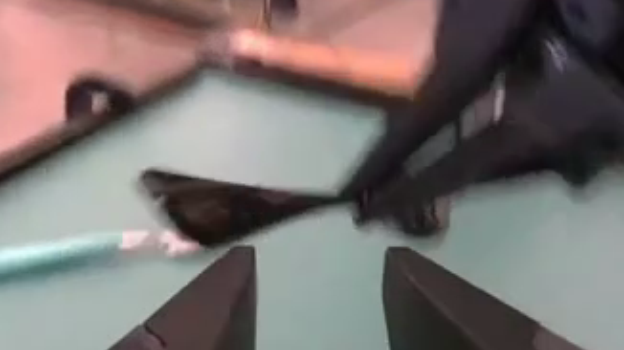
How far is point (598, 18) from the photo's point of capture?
0.181m

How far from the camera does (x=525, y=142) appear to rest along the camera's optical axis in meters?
0.179

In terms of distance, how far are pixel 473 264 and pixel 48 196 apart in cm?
33.7

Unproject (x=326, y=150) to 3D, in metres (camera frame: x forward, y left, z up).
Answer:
(0.601, -0.012, 0.024)

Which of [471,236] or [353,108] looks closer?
[471,236]

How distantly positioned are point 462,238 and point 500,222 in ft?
0.146

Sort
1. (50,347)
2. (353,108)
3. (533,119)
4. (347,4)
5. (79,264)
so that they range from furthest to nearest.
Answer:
(347,4) → (353,108) → (79,264) → (50,347) → (533,119)

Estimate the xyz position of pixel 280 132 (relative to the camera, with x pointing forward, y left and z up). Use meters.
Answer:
(0.626, 0.033, 0.043)

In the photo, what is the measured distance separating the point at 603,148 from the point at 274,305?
0.270m

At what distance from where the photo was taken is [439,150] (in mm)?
191

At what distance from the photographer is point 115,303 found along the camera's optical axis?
0.393 metres

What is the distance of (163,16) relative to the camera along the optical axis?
3.798 meters

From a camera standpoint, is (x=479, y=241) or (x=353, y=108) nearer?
(x=479, y=241)

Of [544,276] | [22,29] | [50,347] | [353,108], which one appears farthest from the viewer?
[22,29]

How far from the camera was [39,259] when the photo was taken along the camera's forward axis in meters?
0.413

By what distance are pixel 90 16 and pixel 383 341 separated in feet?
12.263

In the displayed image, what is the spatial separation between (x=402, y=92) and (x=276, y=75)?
5.88 inches

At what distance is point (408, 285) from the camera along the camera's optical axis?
9.2 centimetres

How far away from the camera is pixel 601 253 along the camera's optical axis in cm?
49.3

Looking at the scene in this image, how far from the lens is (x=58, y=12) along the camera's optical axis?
3.706 metres

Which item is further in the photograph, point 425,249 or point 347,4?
point 347,4

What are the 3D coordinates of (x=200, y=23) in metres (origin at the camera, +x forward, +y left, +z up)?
(3.739, 0.690, 0.926)

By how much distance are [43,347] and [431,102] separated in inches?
11.18
